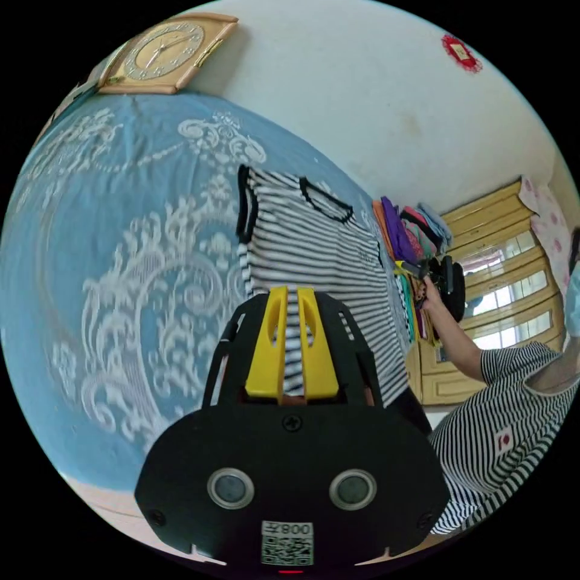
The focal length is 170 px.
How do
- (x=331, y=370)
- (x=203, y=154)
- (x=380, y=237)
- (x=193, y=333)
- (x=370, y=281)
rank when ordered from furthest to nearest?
1. (x=380, y=237)
2. (x=370, y=281)
3. (x=203, y=154)
4. (x=193, y=333)
5. (x=331, y=370)

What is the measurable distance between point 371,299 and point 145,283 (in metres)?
0.737

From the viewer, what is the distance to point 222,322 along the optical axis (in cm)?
27.6

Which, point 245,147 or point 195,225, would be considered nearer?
point 195,225

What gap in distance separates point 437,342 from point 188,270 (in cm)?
125.4

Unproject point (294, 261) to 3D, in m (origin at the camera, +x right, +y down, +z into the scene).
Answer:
(0.004, -0.084, 0.432)

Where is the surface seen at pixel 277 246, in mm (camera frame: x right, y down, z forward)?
(-39, -116, 408)

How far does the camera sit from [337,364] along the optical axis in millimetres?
71

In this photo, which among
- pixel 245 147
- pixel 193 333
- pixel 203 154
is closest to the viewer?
pixel 193 333

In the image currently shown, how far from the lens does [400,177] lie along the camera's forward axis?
106.9 centimetres

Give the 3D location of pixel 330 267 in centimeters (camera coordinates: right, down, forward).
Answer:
(11.9, -8.5, 52.8)

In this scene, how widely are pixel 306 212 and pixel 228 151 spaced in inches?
12.88

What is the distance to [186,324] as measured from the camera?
9.27 inches

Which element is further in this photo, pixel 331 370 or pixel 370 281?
pixel 370 281

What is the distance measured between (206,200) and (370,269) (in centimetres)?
72.7

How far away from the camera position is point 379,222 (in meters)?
1.130

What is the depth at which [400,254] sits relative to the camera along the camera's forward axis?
103.2cm

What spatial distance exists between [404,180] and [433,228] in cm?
60.4

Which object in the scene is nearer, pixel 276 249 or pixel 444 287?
pixel 276 249

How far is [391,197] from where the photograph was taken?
52.54 inches

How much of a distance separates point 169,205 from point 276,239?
25.9cm

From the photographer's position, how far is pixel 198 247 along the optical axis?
0.924 ft

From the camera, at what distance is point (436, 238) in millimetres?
1317
